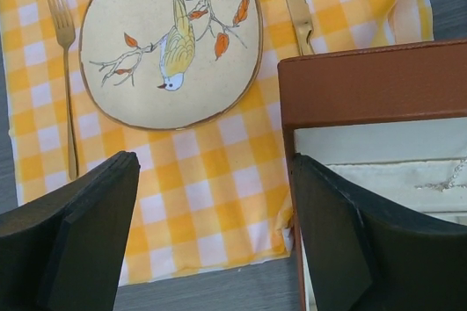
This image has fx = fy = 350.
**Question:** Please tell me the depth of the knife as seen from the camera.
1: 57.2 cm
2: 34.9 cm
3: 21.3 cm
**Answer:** 2: 34.9 cm

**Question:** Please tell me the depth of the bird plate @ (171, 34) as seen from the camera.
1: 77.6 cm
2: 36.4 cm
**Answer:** 2: 36.4 cm

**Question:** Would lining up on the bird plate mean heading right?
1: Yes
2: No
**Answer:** 2: No

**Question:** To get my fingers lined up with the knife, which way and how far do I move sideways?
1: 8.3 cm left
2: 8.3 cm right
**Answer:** 2: 8.3 cm right

